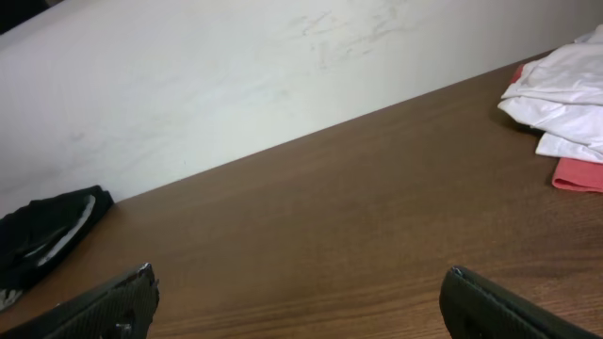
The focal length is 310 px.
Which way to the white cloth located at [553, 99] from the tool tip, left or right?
right
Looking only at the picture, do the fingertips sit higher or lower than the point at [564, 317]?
higher
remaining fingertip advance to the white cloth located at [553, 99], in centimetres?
29.2
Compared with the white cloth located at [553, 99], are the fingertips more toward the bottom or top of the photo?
bottom
